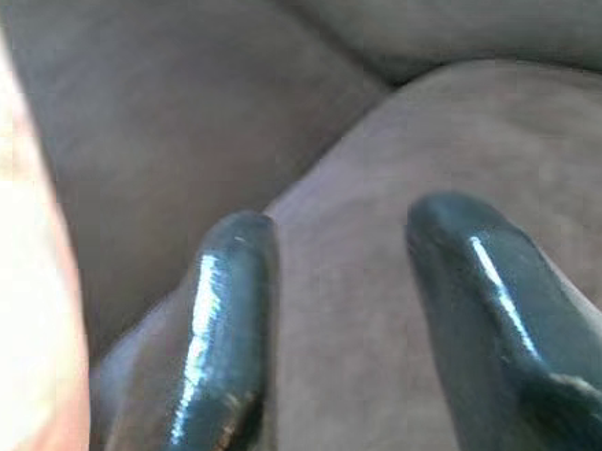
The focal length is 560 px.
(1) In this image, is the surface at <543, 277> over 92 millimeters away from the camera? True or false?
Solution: false
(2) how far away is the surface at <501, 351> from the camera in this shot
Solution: approximately 6.3 centimeters
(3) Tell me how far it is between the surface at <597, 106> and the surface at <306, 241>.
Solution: approximately 34.3 centimeters
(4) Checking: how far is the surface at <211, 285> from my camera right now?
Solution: approximately 6.6 centimeters
